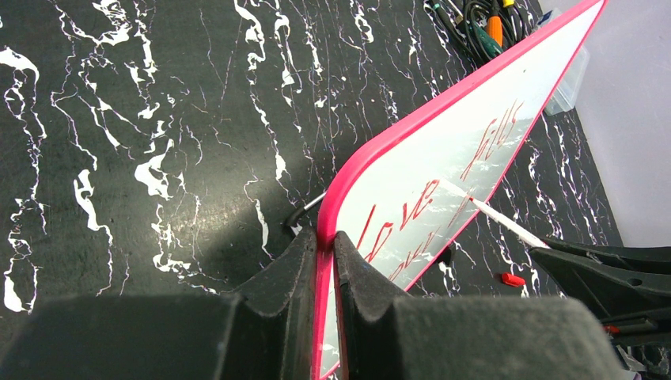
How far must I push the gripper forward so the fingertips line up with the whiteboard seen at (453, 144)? 6.6 centimeters
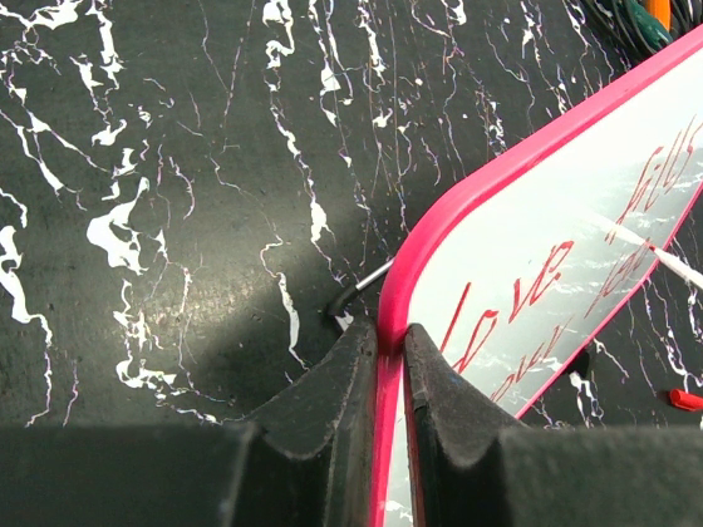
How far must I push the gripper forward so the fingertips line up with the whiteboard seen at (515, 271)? 3.5 centimeters
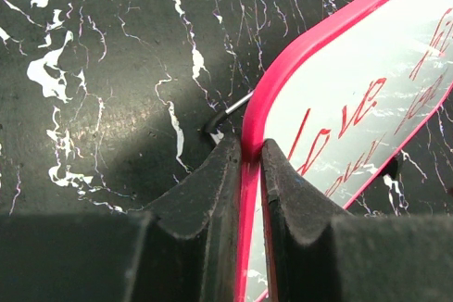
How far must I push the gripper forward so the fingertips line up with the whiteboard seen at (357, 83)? 4.2 centimeters
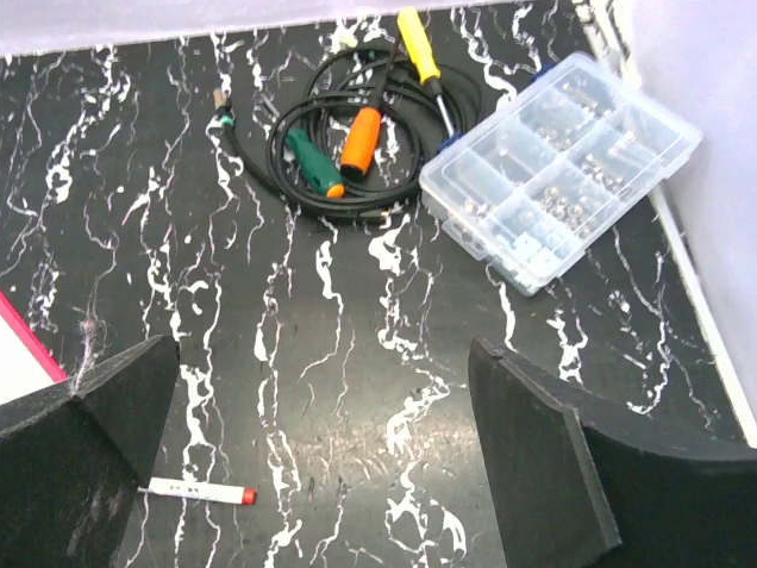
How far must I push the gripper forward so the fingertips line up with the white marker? 4.6 centimeters
